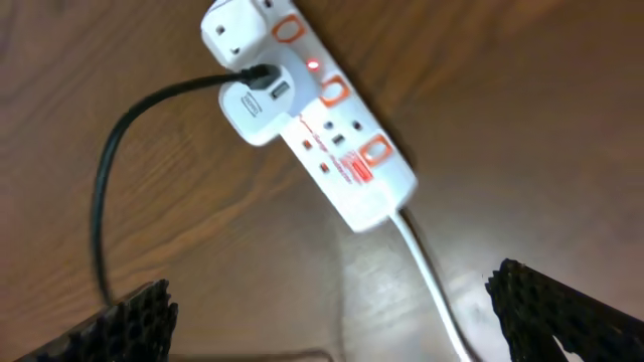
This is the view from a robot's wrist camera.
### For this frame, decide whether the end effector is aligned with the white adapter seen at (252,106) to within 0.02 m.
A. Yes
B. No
B

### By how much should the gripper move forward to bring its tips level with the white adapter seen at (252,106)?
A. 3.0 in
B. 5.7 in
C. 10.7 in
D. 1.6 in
B

